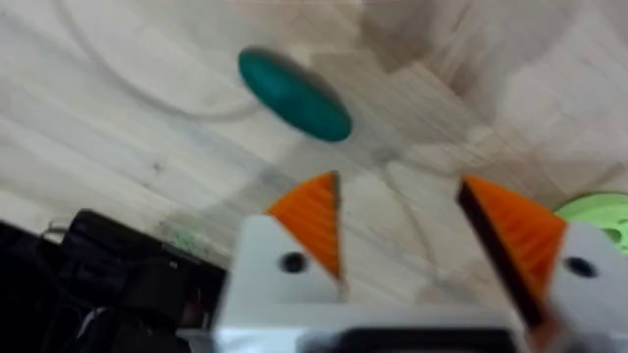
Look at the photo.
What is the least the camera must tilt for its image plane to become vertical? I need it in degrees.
53
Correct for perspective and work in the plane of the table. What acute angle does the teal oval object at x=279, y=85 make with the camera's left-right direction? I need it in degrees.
40
